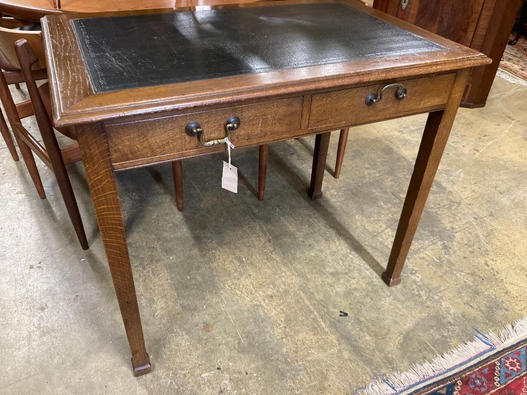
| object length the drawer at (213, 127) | 35.1 centimetres |
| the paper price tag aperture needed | 3.2 centimetres |
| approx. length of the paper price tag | 6.3 centimetres |
